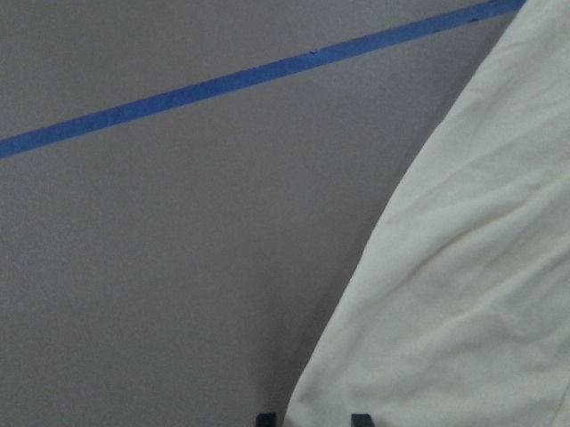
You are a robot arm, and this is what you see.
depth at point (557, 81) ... 20.1 cm
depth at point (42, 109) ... 20.3 cm
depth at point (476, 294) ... 16.9 cm
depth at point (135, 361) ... 16.7 cm
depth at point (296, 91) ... 20.5 cm
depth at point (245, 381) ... 16.5 cm
